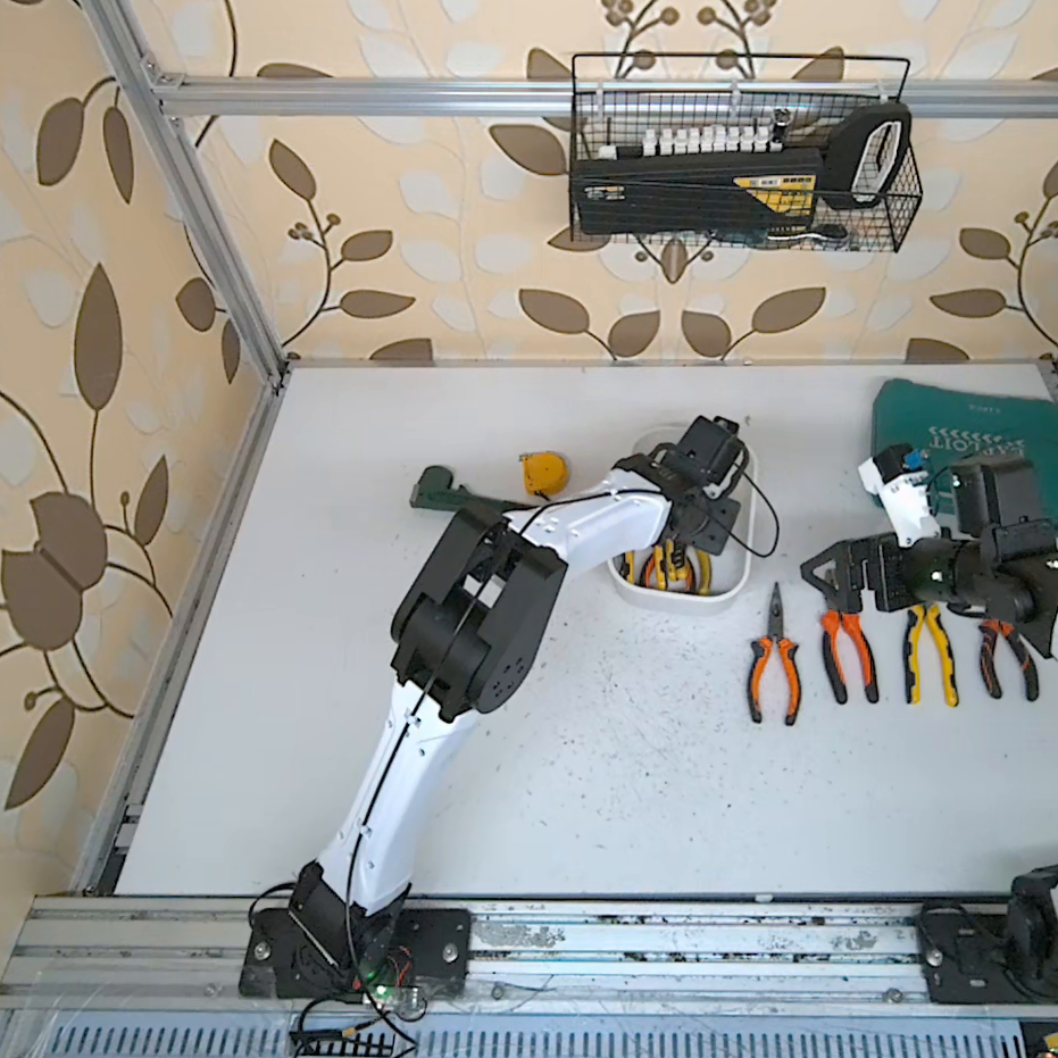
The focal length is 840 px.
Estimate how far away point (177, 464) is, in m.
1.029
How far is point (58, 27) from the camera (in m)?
0.829
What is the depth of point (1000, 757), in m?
0.874
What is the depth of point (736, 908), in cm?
78.1
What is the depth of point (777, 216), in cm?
87.1
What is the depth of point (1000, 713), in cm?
90.2
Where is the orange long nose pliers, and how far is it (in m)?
(763, 646), 0.935 m
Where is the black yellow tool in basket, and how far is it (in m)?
(798, 173), 0.823 m
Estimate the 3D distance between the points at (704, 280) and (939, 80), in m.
0.370
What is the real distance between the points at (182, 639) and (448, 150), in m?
0.670
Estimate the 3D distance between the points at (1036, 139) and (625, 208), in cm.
51.9
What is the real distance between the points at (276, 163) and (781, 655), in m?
0.835
